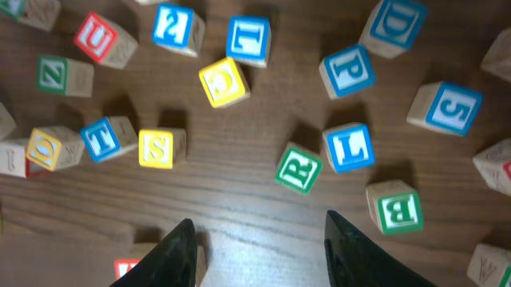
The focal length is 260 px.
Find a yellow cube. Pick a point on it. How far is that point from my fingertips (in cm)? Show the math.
Where the fingertips would meet: at (252, 237), depth ≈ 9.5 cm
Yellow cube: at (222, 78), depth ≈ 19.9 cm
Forward = object depth - fingertip depth = 19.9 - 9.5 = 10.4 cm
Right of the fingertips ≈ -2.3 cm
Down from the fingertips ≈ -8.4 cm
Total distance = √(forward² + right² + down²) = √(10.4² + (-2.3)² + (-8.4)²) = 13.6 cm
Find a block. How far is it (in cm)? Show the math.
Location: (346, 72)
Opposite edges: (338, 52), (354, 92)
Size in the image = √((354 - 338)² + (92 - 52)²) = 43 px
Physical size ≈ 3.1 cm
Depth = focal length × physical size / size in the image = 260 × 3.1 / 43 = 18.7 cm
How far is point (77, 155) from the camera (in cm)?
25.1
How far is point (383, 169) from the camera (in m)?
0.222
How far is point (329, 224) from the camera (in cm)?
8.9
